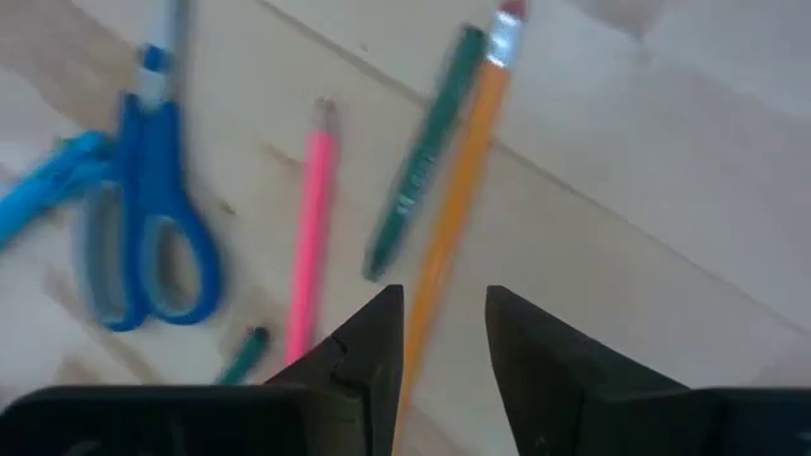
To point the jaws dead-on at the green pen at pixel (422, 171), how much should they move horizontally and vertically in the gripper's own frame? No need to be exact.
left 1 cm, up 3 cm
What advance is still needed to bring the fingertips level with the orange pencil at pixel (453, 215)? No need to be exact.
about 3 cm
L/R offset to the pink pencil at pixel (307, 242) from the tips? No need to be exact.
left 5 cm
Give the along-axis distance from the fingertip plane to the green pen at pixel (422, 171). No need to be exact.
about 4 cm
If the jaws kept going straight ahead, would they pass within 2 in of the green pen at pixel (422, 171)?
yes
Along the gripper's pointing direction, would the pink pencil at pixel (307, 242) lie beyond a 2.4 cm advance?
yes
